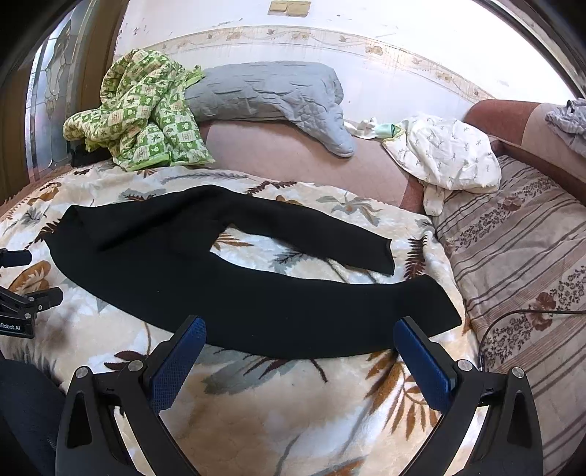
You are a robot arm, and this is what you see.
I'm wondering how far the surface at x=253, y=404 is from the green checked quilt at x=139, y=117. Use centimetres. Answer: About 71.2 centimeters.
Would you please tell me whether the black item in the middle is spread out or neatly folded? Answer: Spread out
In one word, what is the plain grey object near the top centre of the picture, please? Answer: Pillow
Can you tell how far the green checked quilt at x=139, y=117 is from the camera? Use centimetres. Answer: About 43.3 centimeters.
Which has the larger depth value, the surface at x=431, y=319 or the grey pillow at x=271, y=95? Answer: The grey pillow at x=271, y=95.
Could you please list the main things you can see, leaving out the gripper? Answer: There is a black long-sleeved garment on a leaf-patterned sheet, with a green checked cloth, a grey pillow, a white cloth and a striped floral cover around it.
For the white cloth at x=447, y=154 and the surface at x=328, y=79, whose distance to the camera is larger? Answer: The surface at x=328, y=79.
